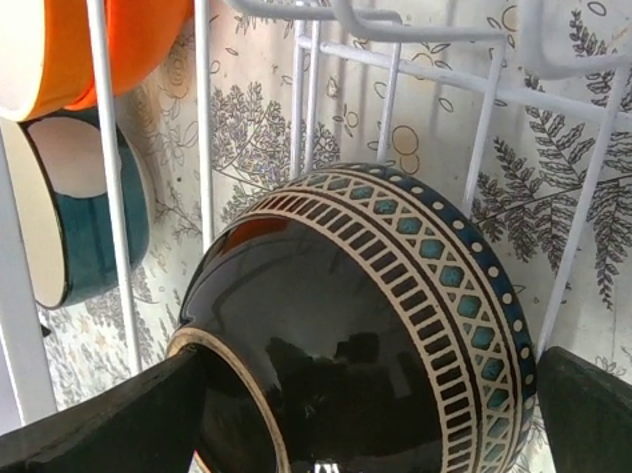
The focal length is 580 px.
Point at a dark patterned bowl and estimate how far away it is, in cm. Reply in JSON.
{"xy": [355, 321], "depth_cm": 11.9}
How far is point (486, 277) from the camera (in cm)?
12.8
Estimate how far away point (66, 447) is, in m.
0.083
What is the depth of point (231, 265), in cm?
13.6
